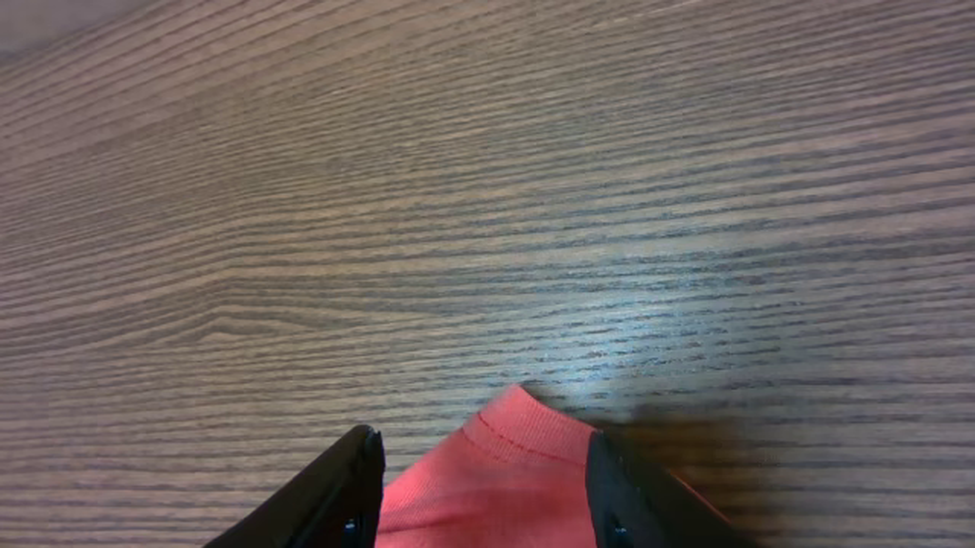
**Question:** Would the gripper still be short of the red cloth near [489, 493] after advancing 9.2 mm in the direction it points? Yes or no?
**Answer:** yes

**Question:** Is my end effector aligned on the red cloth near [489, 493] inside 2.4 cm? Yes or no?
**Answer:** no

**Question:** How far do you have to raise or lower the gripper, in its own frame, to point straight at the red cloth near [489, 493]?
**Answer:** down 35 mm

